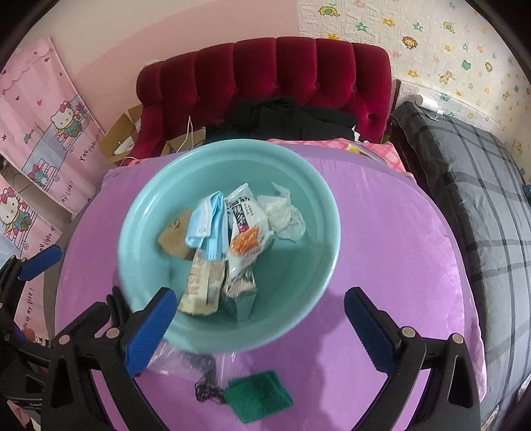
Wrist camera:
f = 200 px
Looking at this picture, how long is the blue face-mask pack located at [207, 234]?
In the real world, the longest dimension of the blue face-mask pack located at [207, 234] is about 3.2 inches.
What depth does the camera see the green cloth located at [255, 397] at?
The camera depth at the green cloth located at [255, 397] is 7.5 inches.
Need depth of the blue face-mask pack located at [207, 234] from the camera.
Relative to the camera, the blue face-mask pack located at [207, 234] sits at a depth of 9.1 inches.
